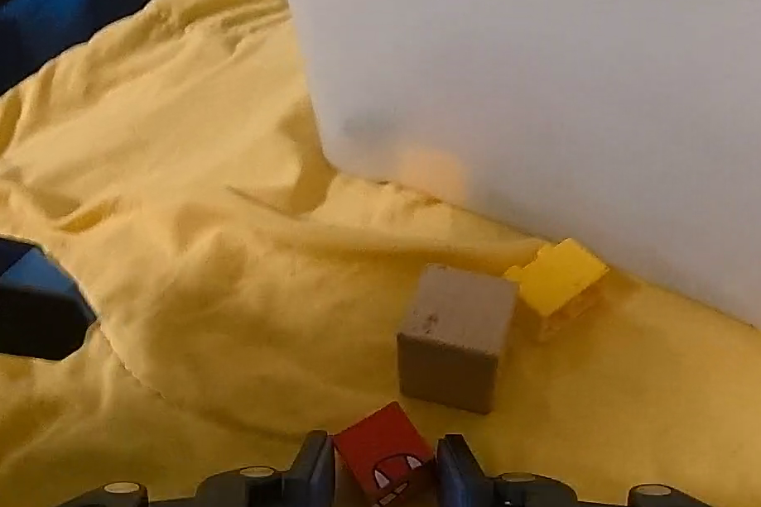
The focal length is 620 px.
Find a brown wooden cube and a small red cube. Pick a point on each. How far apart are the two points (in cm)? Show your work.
Brown wooden cube: at (456, 338), depth ≈ 15.8 cm
Small red cube: at (384, 466), depth ≈ 14.2 cm
Difference in the image plane ≈ 3.5 cm
Depth difference = 15.8 − 14.2 = 1.6 cm
Straight-line distance = √(difference in the image plane² + depth difference²) = √(3.5² + 1.6²) = 3.8 cm
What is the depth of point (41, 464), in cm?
16.4
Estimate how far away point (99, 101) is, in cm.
30.8
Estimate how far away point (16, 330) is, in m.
0.123
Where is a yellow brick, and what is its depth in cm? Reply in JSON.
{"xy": [557, 287], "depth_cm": 18.3}
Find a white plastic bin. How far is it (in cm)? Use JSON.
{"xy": [640, 97], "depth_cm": 14.8}
